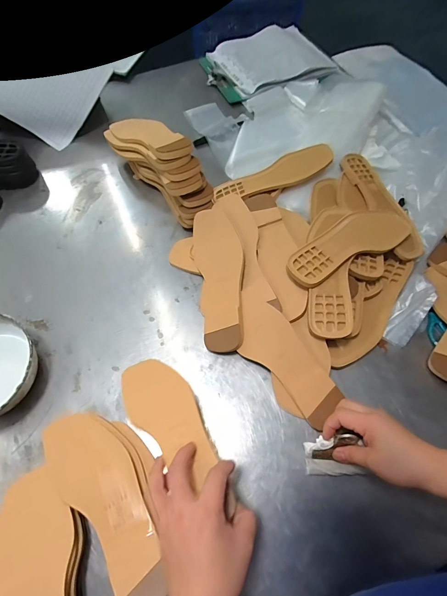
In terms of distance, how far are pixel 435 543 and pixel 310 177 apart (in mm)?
575

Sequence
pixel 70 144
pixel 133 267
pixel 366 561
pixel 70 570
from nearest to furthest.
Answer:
pixel 70 570, pixel 366 561, pixel 133 267, pixel 70 144

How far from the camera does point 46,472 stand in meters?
0.397

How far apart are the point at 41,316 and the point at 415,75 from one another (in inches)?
40.43

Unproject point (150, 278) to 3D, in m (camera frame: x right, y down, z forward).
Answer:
(-0.127, -0.034, 0.564)

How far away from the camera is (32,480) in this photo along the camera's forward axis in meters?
0.391

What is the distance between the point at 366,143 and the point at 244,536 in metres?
0.698

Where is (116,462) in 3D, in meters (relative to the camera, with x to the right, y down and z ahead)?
(-0.135, 0.207, 0.408)

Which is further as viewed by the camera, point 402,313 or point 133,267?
point 133,267

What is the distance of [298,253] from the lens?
508mm

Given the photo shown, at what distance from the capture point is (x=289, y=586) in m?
0.383

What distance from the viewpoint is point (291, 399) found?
1.521 feet

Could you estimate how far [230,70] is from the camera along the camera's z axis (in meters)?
0.772

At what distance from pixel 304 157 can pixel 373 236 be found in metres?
0.205

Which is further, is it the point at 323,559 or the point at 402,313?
the point at 402,313

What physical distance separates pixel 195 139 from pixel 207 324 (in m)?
0.430

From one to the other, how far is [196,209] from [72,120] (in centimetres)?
37.0

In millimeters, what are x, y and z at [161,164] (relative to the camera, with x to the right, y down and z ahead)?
(-102, -221, 535)

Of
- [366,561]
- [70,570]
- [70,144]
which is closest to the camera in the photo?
[70,570]

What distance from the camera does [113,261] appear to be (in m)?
0.577

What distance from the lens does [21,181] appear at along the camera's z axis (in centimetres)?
63.9

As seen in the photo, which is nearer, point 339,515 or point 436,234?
point 339,515

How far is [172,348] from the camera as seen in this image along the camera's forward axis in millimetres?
511
